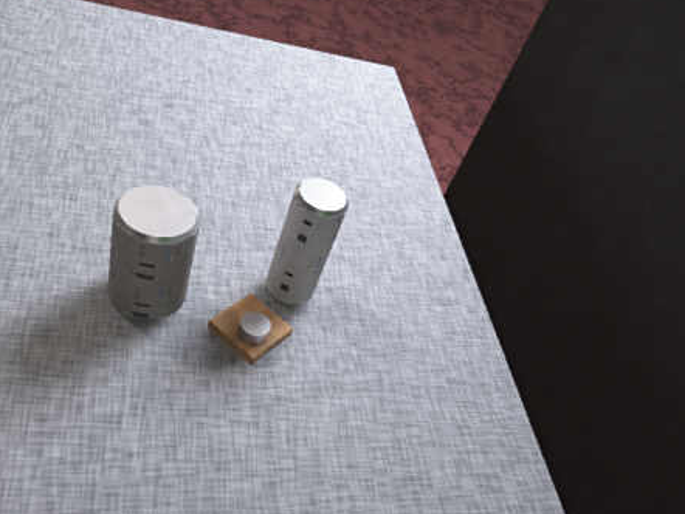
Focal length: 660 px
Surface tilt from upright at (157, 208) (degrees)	90
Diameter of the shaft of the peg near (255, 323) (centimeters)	3
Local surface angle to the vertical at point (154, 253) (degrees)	0
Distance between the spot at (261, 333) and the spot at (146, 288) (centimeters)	11
